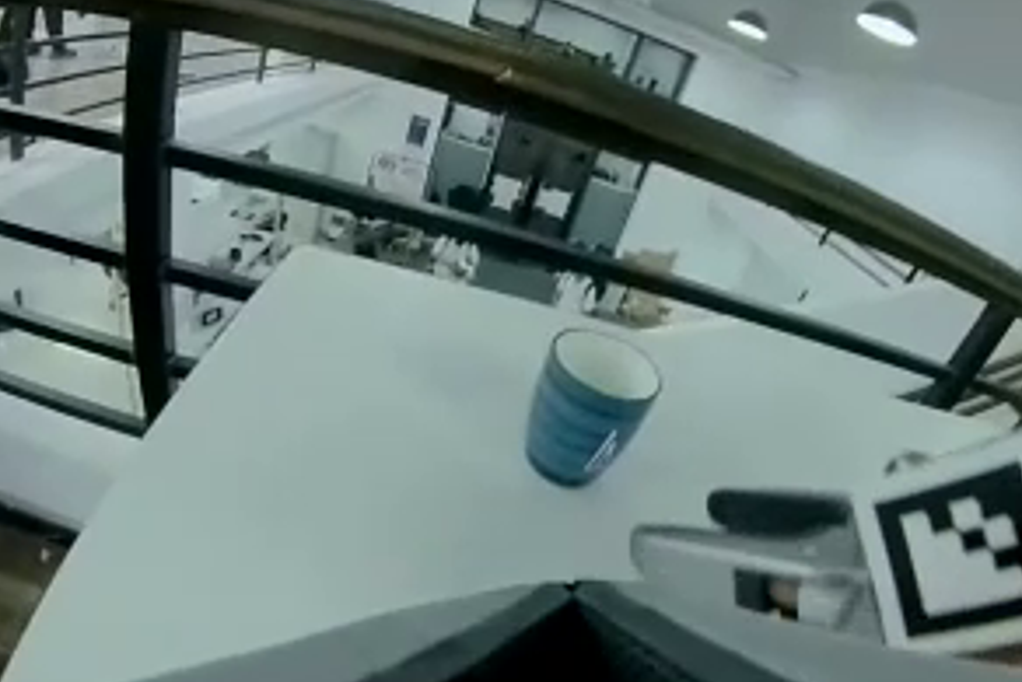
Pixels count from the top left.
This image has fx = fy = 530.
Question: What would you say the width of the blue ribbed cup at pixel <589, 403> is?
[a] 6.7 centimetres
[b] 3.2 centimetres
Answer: [a]

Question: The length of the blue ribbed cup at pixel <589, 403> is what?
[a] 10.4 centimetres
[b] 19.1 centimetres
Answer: [a]

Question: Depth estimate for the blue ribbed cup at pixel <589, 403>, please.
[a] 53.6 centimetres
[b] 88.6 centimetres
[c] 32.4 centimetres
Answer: [c]

